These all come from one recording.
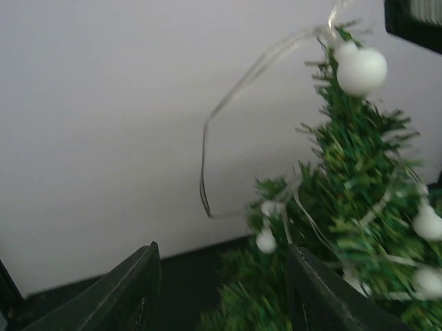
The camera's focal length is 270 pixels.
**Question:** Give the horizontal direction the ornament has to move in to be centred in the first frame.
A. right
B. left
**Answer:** B. left

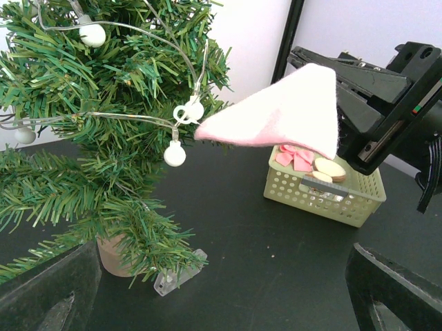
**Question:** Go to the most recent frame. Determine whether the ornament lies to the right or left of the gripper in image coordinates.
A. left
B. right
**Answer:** A. left

